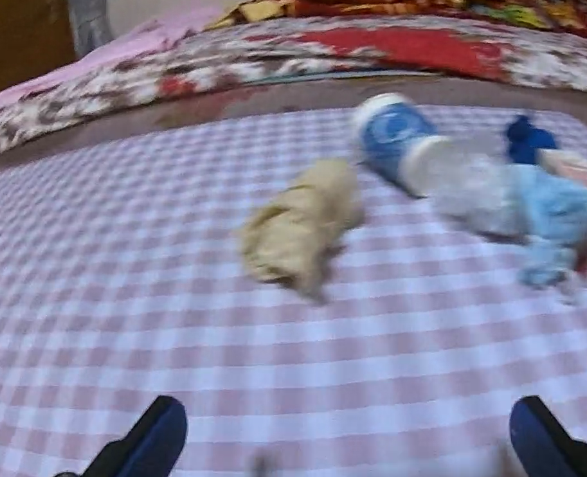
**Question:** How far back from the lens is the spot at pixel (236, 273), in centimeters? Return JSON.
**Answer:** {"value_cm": 25.1}

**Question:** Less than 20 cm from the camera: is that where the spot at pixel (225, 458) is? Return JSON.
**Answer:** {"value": true}

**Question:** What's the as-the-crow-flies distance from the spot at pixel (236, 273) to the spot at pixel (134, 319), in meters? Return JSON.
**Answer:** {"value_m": 0.072}

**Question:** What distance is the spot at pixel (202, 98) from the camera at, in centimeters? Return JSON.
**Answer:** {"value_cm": 55.9}

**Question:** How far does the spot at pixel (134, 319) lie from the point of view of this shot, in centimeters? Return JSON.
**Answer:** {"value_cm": 22.6}

